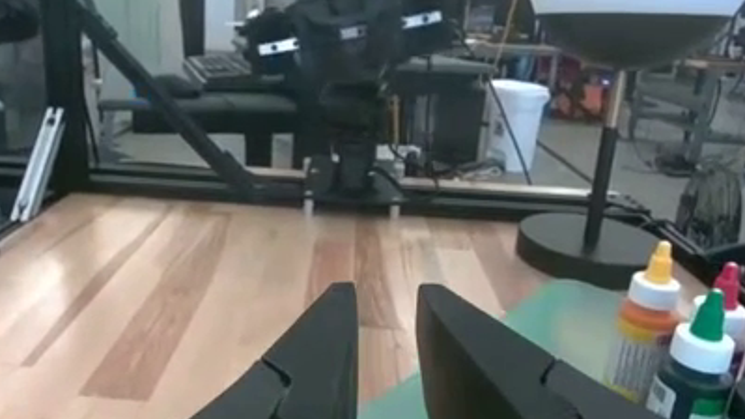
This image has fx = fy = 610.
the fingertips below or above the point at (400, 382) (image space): above
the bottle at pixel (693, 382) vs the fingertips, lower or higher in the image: lower
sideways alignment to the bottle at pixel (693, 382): 0.177 metres to the right
